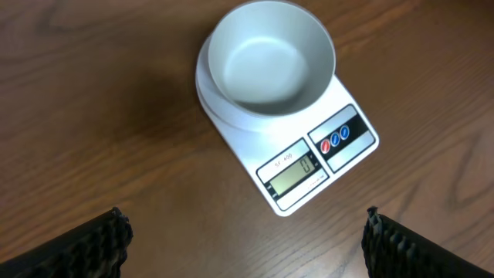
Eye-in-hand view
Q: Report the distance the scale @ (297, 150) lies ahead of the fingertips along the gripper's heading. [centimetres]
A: 17.7cm
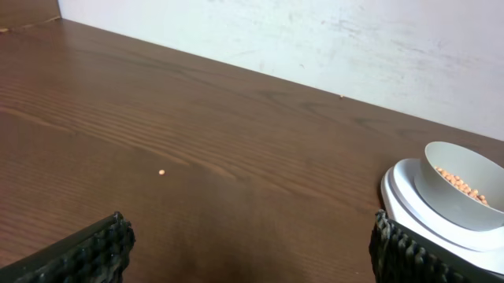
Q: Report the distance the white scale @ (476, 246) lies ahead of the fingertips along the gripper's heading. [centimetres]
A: 13.0cm
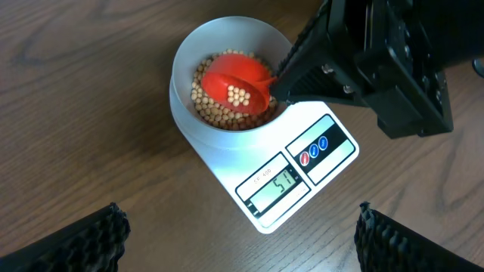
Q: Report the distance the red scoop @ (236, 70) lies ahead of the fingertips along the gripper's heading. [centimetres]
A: 13.3cm
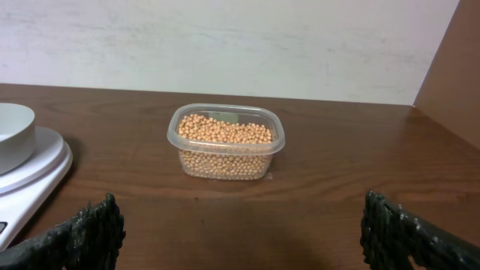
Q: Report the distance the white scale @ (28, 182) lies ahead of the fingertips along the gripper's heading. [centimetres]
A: 15.4cm
